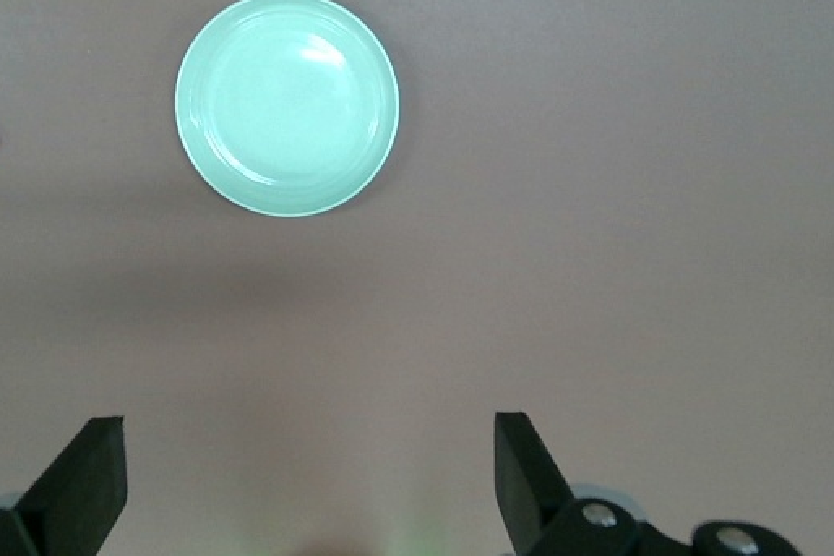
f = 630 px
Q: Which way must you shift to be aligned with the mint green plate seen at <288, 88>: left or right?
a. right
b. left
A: b. left
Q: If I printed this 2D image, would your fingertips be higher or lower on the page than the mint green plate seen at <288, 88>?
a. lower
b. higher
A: a. lower
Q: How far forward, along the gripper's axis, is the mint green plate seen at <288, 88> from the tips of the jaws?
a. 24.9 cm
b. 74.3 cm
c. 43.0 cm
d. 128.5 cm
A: c. 43.0 cm
